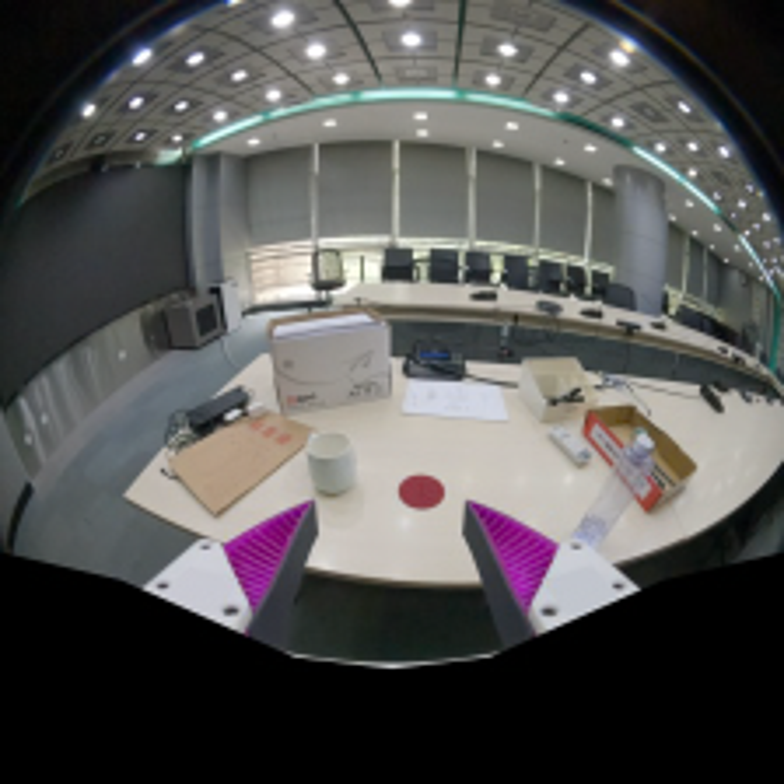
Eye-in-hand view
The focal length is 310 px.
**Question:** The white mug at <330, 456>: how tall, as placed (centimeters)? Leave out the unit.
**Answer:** 9.9

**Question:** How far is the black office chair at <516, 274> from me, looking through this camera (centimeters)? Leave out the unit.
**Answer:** 470.1

